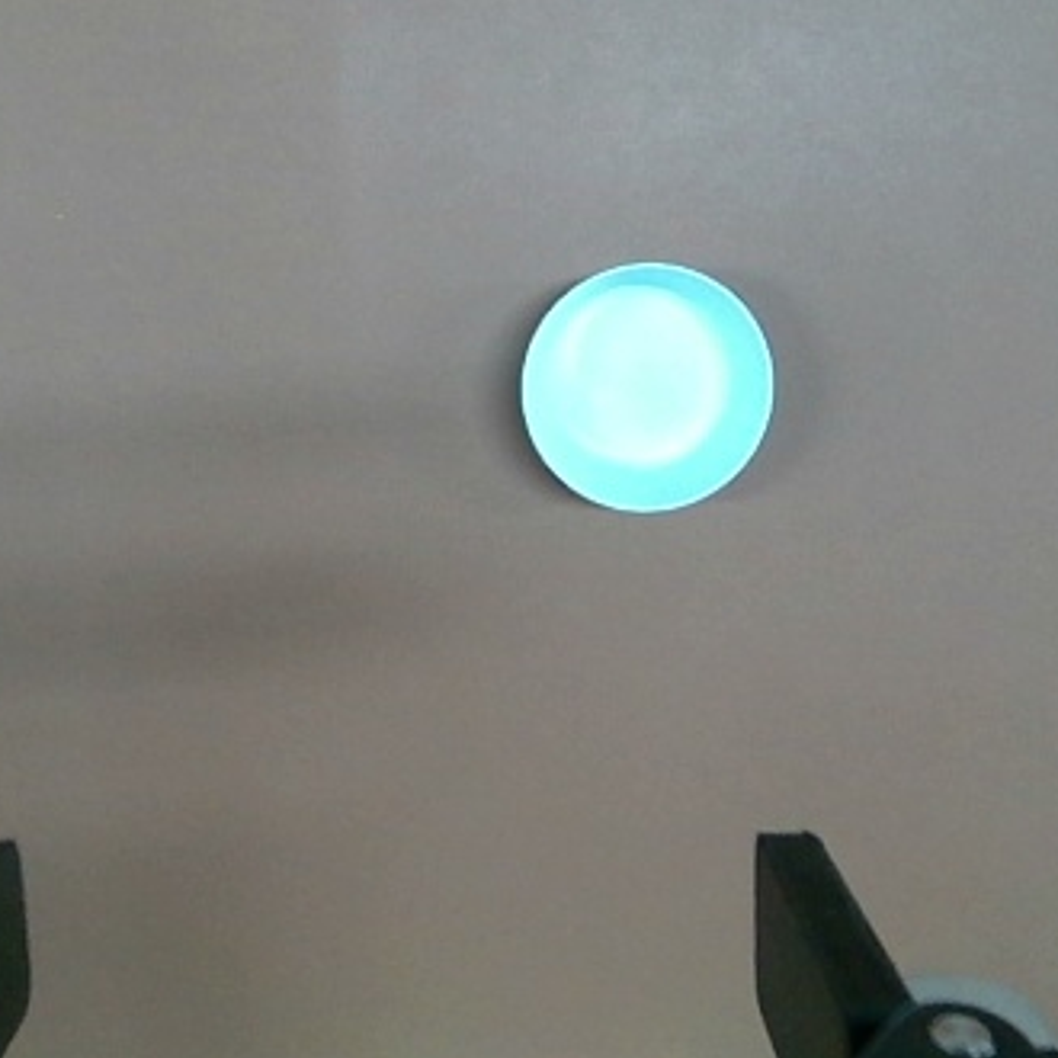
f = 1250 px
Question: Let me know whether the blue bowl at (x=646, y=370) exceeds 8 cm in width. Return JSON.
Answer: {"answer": true}

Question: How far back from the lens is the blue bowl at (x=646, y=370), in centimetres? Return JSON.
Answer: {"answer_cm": 62.5}

